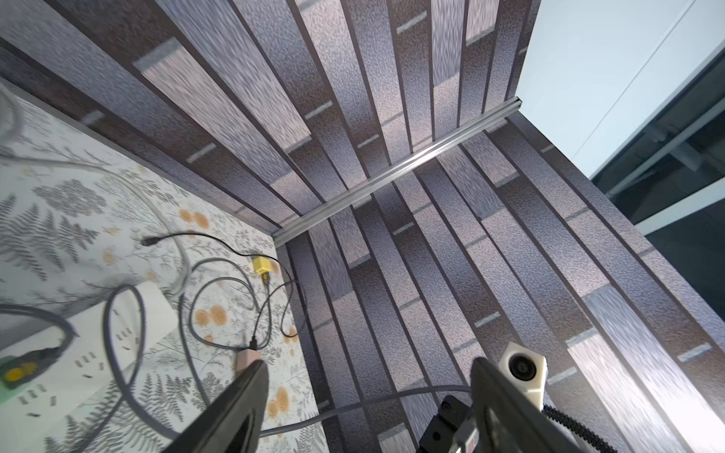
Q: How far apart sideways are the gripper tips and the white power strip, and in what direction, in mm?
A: left by 276 mm
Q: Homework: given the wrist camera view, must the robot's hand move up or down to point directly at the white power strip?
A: down
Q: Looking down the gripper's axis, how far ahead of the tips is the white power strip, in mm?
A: about 93 mm
